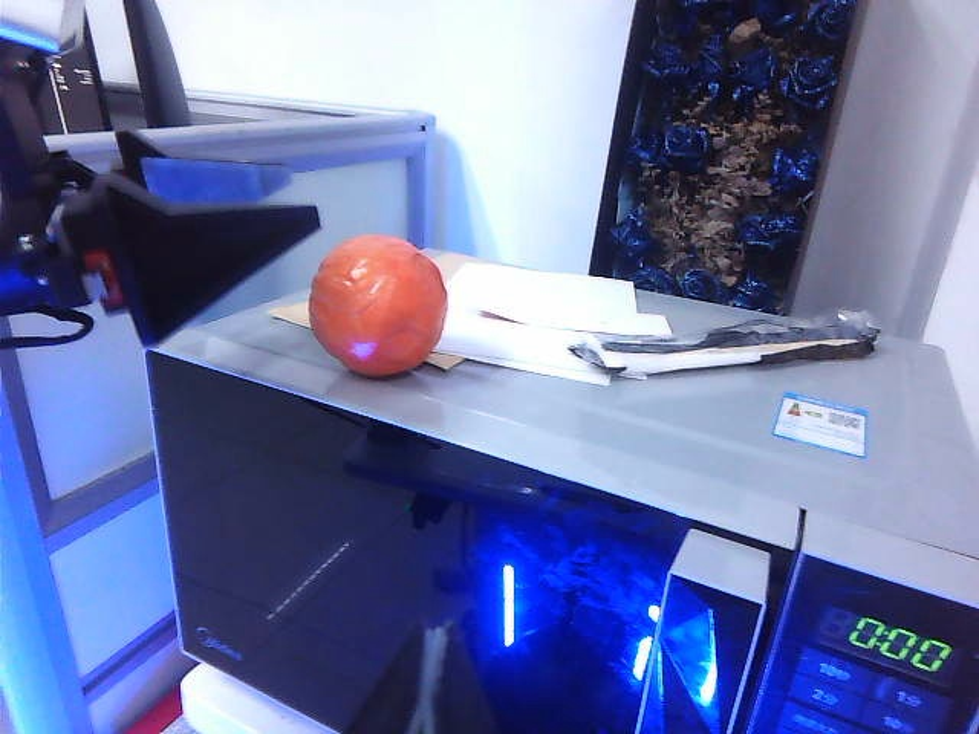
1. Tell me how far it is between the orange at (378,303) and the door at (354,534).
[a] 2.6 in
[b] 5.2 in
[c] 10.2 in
[b]
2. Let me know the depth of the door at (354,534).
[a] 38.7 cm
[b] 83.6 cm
[a]
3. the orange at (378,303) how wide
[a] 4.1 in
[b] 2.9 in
[b]
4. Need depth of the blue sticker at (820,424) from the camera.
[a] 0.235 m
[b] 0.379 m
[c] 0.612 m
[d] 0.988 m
[b]
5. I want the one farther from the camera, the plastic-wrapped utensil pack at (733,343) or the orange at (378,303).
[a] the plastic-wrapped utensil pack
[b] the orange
[a]
